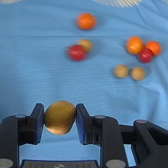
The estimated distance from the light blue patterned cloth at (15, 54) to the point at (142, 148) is 30.7 centimetres.
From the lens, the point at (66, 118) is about 13.1 centimetres away.
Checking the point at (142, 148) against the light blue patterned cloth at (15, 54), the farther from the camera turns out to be the light blue patterned cloth at (15, 54).
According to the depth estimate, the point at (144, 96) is 35.1 centimetres from the camera.
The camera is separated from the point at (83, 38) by 38.9 centimetres.
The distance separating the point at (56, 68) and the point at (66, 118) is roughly 22.0 centimetres.
